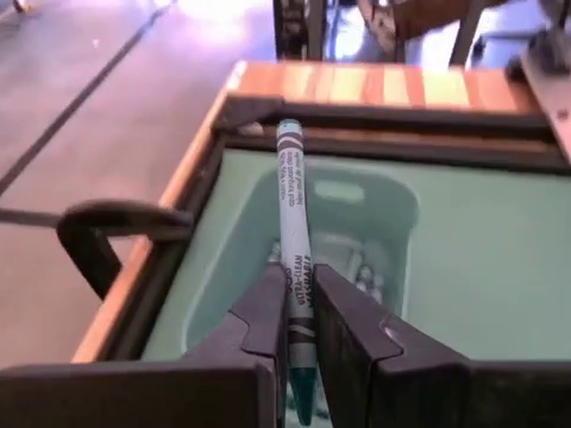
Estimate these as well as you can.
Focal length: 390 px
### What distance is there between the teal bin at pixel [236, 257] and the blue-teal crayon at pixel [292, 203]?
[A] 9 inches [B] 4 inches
[B]

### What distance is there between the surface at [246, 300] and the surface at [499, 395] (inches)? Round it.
2 inches

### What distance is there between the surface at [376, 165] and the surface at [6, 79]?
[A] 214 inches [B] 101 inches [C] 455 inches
[B]

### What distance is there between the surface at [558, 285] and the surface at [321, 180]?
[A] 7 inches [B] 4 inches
[A]

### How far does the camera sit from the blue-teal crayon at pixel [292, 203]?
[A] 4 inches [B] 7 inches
[A]

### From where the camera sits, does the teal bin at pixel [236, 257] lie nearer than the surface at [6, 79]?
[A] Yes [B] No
[A]

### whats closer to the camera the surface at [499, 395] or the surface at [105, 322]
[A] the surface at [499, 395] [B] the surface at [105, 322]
[A]

